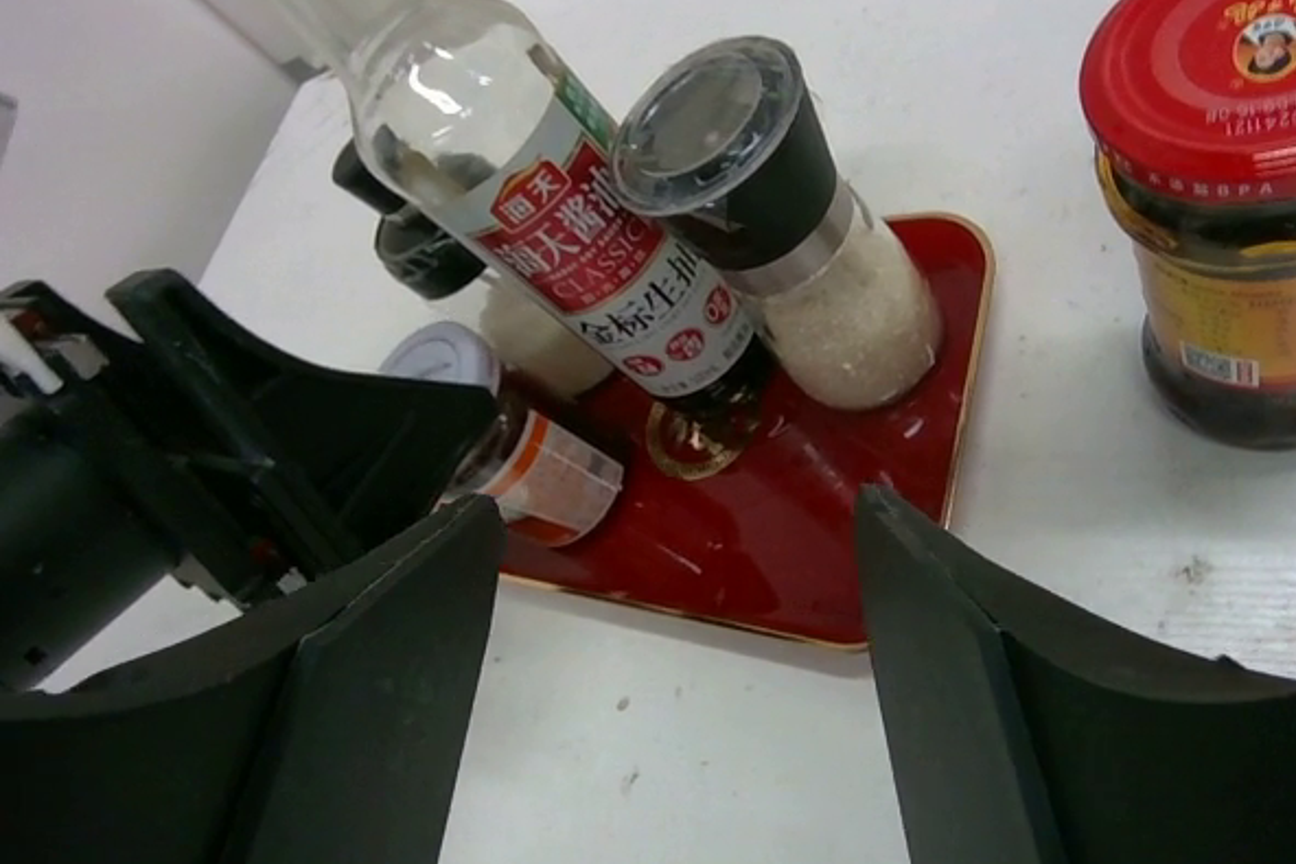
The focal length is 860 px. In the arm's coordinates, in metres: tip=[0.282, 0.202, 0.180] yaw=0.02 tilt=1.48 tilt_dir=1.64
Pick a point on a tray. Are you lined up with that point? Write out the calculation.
Tray: pixel (811, 499)
Where the gripper would land if it went straight down: (955, 707)
Offset right in the image ≈ -0.039 m
Offset up in the image ≈ 0.080 m
Image right, in the arm's axes = (cos(yaw), sin(yaw)) = (cos(0.02), sin(0.02)) = (1.000, 0.020)
Image up, in the arm's axes = (-sin(yaw), cos(yaw)) = (-0.020, 1.000)
Move = offset right × image right + offset up × image up = -0.039 × (1.000, 0.020) + 0.080 × (-0.020, 1.000) = (-0.041, 0.079) m
Target = tip + move = (0.282, 0.202) + (-0.041, 0.079) = (0.241, 0.281) m
Distance to move = √((-0.041)² + 0.079²) = 0.089 m
Lined up (within 0.02 m)? 0.089 ≥ 0.02, so no
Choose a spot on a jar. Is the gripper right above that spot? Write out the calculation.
Jar: pixel (528, 462)
Where the gripper would land if it went straight down: (955, 707)
Offset right in the image ≈ -0.125 m
Offset up in the image ≈ 0.093 m
Image right, in the arm's axes = (cos(yaw), sin(yaw)) = (cos(0.02), sin(0.02)) = (1.000, 0.020)
Image up, in the arm's axes = (-sin(yaw), cos(yaw)) = (-0.020, 1.000)
Move = offset right × image right + offset up × image up = -0.125 × (1.000, 0.020) + 0.093 × (-0.020, 1.000) = (-0.127, 0.090) m
Target = tip + move = (0.282, 0.202) + (-0.127, 0.090) = (0.155, 0.292) m
Distance to move = √((-0.127)² + 0.090²) = 0.156 m
Lined up (within 0.02 m)? 0.156 ≥ 0.02, so no
